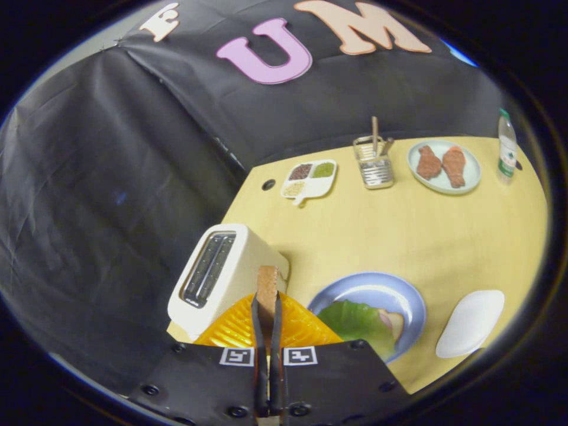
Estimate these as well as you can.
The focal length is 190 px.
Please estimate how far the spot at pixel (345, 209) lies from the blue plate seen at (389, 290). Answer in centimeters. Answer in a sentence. Taking depth into account, the spot at pixel (345, 209) and the blue plate seen at (389, 290) are 23.3 cm apart.
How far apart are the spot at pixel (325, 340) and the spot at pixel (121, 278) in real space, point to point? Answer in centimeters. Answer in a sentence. The spot at pixel (325, 340) and the spot at pixel (121, 278) sit about 69.7 cm from each other.
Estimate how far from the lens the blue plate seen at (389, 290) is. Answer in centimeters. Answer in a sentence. The estimated depth of the blue plate seen at (389, 290) from the camera is 25.1 cm.
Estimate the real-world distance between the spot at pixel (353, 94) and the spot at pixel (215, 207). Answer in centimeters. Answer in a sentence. The straight-line distance between the spot at pixel (353, 94) and the spot at pixel (215, 207) is 72.1 cm.
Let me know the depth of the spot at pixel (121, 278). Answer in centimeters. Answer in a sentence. The distance from the camera to the spot at pixel (121, 278) is 44.5 cm.
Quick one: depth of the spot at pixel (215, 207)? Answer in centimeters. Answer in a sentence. The spot at pixel (215, 207) has a depth from the camera of 77.3 cm.
